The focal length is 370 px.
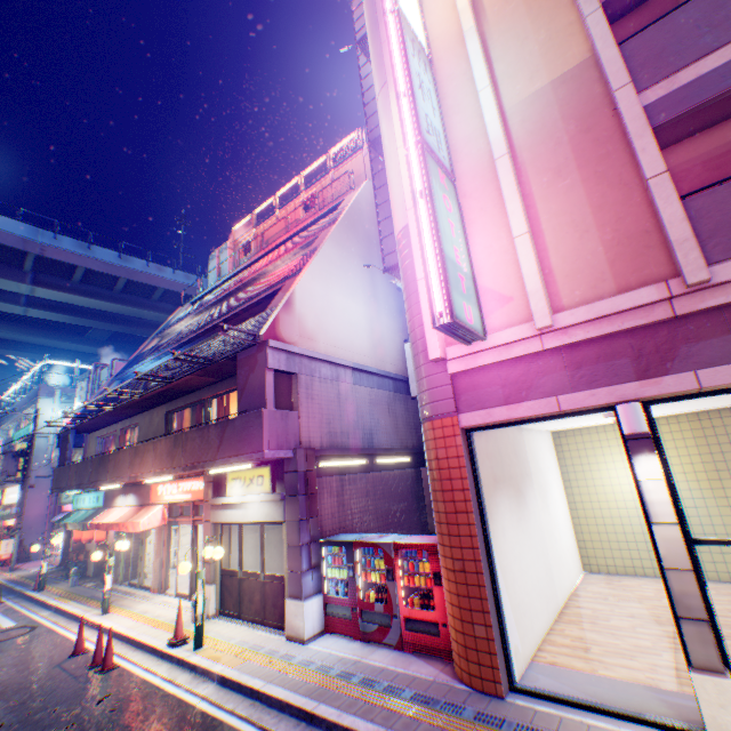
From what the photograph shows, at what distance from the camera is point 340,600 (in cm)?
866

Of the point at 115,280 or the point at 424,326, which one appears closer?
the point at 424,326

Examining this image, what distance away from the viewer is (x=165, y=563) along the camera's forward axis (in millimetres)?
14109

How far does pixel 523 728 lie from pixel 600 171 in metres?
8.54

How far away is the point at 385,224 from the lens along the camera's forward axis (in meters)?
11.3

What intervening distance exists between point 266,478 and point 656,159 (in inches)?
414

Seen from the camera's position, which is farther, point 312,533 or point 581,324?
point 312,533

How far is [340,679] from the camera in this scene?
265 inches

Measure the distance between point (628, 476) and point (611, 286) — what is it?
27.1ft

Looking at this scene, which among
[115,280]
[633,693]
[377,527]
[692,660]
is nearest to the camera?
[692,660]

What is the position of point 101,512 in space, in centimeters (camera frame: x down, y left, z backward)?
(676, 1217, -1683)

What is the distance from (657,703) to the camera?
5.30m

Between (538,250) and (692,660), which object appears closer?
(692,660)

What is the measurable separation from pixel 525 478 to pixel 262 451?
6773 millimetres

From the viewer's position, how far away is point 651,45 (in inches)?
230

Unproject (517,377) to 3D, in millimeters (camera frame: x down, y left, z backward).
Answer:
(212, -2694, -6457)

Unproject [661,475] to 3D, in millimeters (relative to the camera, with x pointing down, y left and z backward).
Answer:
(1530, -4115, -5074)

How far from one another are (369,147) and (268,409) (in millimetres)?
8800

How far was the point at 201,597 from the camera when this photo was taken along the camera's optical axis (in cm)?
899

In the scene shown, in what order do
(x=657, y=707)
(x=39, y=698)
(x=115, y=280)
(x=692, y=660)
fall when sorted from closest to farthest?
(x=692, y=660)
(x=657, y=707)
(x=39, y=698)
(x=115, y=280)

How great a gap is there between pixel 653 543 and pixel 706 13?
784 cm

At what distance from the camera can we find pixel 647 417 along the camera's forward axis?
5.50m

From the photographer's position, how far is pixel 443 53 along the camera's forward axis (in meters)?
8.73
